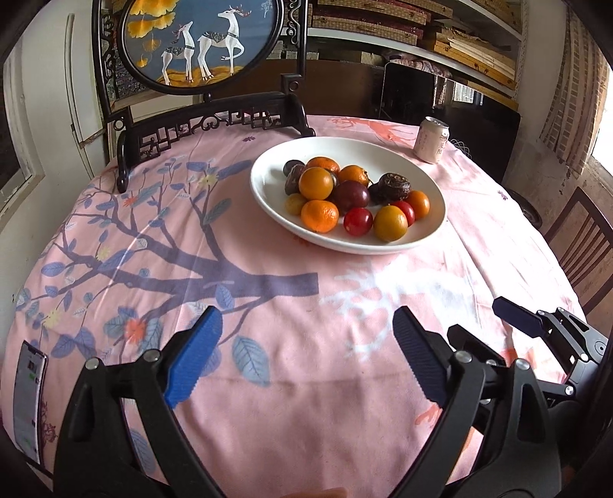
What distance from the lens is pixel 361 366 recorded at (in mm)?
162

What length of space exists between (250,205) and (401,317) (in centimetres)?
22.3

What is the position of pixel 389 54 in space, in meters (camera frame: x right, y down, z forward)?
(0.446, -1.010, 0.902)

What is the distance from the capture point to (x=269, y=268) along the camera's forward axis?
8.71 inches

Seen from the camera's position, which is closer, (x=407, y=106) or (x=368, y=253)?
(x=368, y=253)

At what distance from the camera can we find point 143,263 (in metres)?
0.214

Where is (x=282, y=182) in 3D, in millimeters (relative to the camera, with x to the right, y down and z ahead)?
(-33, -81, 311)

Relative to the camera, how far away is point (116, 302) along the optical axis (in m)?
0.177

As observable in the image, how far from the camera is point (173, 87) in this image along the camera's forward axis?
0.299 m

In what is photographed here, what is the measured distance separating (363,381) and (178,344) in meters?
0.137

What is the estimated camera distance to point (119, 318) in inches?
6.52

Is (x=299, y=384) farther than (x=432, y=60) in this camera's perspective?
No

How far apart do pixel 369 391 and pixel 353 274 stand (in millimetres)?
111

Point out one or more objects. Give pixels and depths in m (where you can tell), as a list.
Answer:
- phone (29, 398)
- wooden chair (582, 245)
- white bowl (268, 199)
- pink drink can (432, 140): 0.391 m

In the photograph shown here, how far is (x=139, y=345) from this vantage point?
15.2 cm

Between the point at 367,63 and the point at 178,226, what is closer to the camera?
the point at 178,226

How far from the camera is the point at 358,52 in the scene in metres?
0.876

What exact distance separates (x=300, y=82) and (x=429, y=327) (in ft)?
1.608
